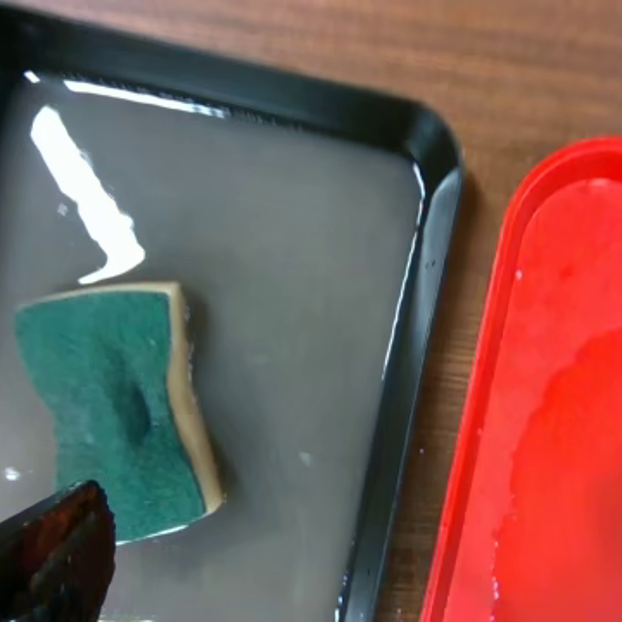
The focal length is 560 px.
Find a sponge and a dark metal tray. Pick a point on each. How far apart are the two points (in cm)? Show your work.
Sponge: at (102, 344), depth ≈ 19.4 cm
Dark metal tray: at (279, 173), depth ≈ 23.0 cm
Difference in the image plane ≈ 8.7 cm
Depth difference = 23.0 - 19.4 = 3.6 cm
Total distance = √(difference in the image plane² + depth difference²) = √(8.7² + 3.6²) = 9.4 cm
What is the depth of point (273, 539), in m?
0.229
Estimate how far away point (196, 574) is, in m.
0.226
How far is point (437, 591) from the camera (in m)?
0.228
